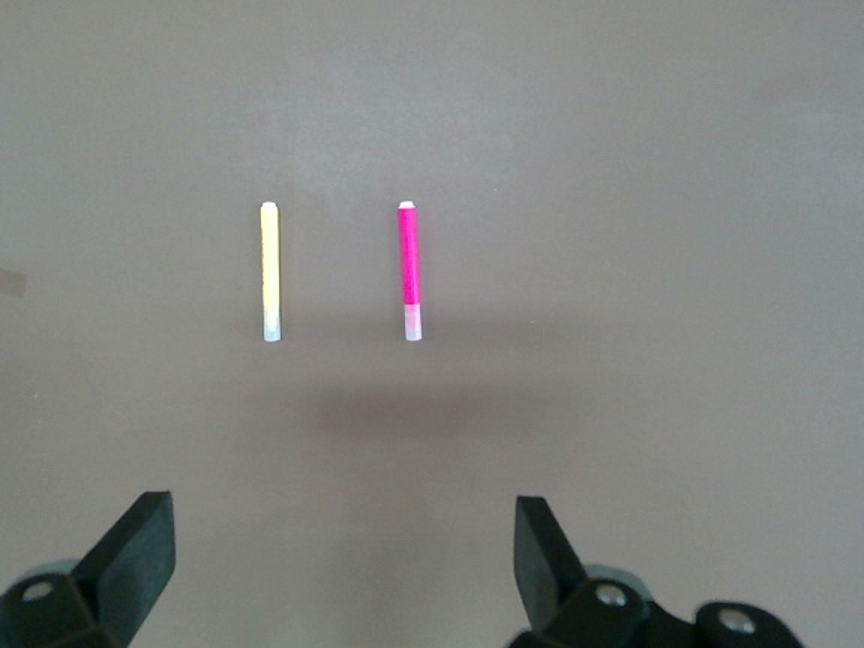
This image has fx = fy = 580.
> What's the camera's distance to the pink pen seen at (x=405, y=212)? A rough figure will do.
55 cm.
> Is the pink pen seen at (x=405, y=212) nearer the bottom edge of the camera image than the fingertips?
No.
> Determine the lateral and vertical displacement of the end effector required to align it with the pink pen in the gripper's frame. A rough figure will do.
3 cm right, then 9 cm up.
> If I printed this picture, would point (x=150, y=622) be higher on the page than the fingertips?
No.
